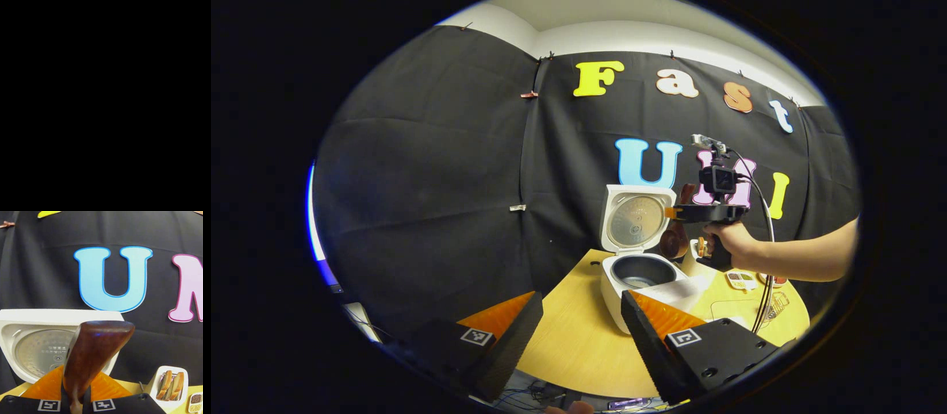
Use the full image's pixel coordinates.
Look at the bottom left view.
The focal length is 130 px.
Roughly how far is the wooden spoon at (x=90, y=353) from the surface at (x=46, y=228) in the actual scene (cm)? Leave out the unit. 73
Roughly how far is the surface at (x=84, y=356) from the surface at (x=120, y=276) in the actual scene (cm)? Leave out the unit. 51
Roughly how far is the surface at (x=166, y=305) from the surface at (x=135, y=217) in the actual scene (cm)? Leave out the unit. 47
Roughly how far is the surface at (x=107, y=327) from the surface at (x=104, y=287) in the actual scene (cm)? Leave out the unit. 50
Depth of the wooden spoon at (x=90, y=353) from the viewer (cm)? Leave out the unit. 7
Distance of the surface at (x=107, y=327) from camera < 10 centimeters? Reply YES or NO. YES
